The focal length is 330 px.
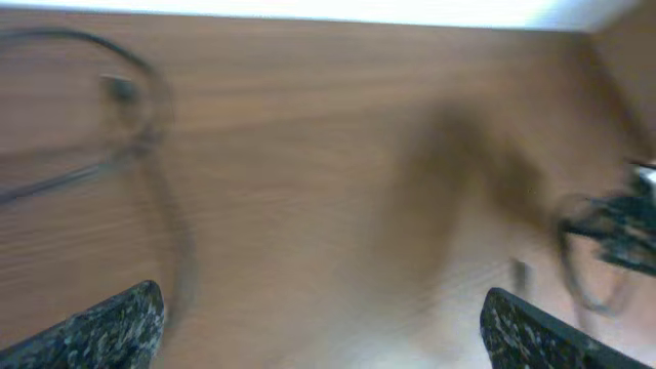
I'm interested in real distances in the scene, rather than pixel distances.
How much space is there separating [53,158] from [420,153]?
0.409 m

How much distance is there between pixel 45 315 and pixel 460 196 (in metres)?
0.464

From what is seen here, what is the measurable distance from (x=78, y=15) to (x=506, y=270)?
0.591 meters

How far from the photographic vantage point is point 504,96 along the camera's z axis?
60.4 cm

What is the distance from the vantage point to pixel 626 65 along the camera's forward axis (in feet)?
2.718

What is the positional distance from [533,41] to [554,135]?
243mm

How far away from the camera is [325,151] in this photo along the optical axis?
0.400m

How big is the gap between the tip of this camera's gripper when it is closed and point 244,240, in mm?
246

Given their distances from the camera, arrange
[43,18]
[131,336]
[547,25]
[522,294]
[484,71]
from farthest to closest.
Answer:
1. [547,25]
2. [484,71]
3. [522,294]
4. [43,18]
5. [131,336]

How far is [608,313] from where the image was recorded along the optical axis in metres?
0.520

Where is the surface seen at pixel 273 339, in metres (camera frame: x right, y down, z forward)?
(-0.052, 0.143, 0.306)

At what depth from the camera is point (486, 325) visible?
9.5 centimetres

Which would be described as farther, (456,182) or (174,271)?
(456,182)

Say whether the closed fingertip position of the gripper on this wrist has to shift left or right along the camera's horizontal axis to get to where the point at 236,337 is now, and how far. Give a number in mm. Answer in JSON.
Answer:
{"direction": "left", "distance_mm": 81}

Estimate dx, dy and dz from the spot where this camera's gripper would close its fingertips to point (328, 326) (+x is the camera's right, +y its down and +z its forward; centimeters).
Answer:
(0.0, 10.7, 23.6)

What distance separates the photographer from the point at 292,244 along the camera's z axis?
0.345 meters

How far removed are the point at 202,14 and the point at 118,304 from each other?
0.405m

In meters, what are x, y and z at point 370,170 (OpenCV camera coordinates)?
(0.052, -0.018, 0.419)

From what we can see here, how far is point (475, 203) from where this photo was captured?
0.477m

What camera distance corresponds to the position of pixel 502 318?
0.087 m

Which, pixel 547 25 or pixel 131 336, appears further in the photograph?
pixel 547 25

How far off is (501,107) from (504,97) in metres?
0.027

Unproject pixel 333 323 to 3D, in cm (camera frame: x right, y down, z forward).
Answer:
(0.5, 13.9, 33.5)

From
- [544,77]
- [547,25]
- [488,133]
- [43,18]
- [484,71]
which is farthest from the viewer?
[547,25]

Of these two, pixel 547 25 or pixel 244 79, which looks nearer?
pixel 244 79

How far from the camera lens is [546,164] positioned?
0.587 m

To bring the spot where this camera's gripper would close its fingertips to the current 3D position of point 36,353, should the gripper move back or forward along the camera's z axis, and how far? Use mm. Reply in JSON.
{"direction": "back", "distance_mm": 38}
